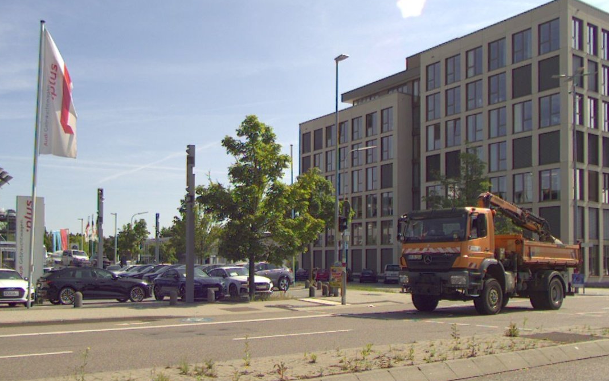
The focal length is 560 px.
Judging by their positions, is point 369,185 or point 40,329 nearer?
point 40,329

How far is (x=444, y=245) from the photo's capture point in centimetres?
1773

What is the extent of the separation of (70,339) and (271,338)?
3705mm

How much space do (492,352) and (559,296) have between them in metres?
14.3

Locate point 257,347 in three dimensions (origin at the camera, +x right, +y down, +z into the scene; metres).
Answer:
(-0.73, 2.36, 8.64)

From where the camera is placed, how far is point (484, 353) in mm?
7598

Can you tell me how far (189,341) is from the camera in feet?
30.3

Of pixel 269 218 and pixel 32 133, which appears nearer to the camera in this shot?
pixel 32 133

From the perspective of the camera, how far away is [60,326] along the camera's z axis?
11.7 meters

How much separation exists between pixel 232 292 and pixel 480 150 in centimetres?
4913

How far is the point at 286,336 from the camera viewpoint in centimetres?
1023

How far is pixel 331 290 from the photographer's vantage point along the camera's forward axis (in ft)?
81.7

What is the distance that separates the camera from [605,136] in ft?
210

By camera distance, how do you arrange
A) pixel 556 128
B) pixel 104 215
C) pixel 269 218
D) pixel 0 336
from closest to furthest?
pixel 0 336 < pixel 269 218 < pixel 104 215 < pixel 556 128

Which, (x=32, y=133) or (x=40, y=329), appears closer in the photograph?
(x=40, y=329)

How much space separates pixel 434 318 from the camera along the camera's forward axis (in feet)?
46.3

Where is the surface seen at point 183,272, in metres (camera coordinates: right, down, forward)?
(-4.70, 3.05, 21.27)

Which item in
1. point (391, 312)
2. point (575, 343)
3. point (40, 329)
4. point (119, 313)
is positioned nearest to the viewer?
point (575, 343)

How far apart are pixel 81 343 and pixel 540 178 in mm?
64109

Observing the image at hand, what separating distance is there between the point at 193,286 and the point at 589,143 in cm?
5230

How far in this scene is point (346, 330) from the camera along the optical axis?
1130cm

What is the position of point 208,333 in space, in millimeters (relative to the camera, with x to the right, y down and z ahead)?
(-1869, 2660, 10560)

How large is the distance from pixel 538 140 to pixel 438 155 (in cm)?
1154
